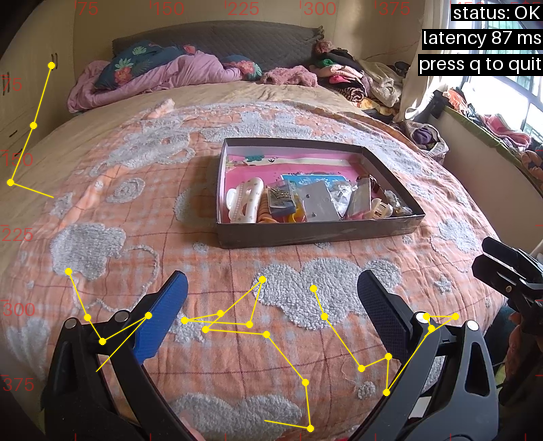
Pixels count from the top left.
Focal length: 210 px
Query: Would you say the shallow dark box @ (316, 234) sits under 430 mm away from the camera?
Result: yes
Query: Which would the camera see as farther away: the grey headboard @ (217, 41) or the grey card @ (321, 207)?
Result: the grey headboard
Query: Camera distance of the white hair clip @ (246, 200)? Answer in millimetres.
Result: 248 mm
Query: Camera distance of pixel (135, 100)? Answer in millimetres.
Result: 903 mm
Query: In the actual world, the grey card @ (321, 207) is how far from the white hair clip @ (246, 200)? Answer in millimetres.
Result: 94 mm
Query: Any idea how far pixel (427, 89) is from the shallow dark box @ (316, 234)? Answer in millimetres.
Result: 1885 mm
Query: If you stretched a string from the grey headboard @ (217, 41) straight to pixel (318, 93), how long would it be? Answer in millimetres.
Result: 1213 mm
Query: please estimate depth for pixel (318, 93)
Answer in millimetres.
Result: 1126 mm
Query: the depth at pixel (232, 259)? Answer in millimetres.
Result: 224 mm
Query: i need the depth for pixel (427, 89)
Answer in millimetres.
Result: 1134 mm
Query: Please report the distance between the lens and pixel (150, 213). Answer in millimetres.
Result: 260 mm
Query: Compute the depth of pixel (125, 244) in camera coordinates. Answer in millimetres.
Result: 212 mm
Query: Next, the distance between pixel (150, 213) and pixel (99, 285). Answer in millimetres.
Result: 125 mm
